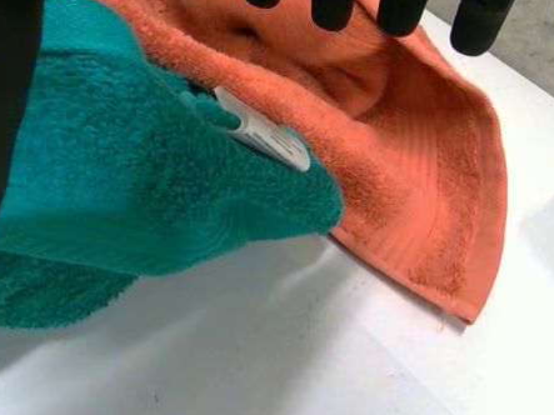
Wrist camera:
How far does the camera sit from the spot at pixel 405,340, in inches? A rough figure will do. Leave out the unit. 10
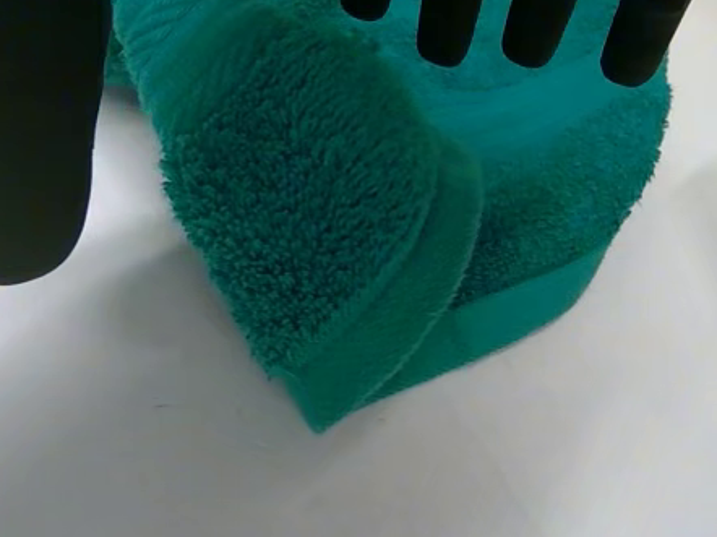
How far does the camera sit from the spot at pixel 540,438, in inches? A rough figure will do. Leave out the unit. 8
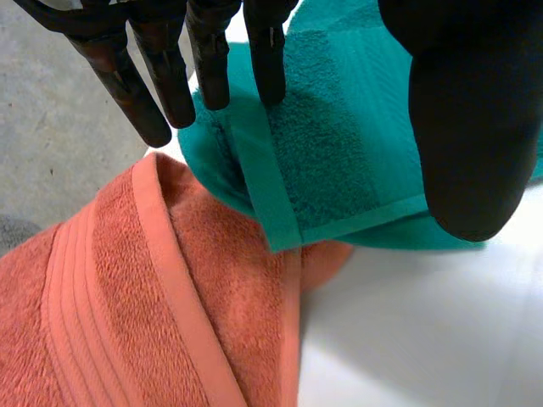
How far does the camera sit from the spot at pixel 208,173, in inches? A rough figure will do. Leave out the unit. 7
